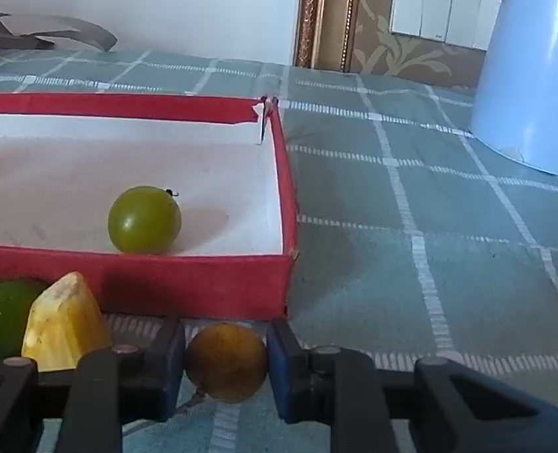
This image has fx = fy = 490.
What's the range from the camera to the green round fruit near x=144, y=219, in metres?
0.222 metres
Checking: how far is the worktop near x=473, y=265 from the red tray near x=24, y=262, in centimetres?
23.4 centimetres
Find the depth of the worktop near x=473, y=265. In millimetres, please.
272 millimetres
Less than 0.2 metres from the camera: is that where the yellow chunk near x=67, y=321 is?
yep
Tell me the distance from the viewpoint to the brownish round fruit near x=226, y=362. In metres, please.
0.122 metres
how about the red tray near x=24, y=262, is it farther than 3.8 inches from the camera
yep
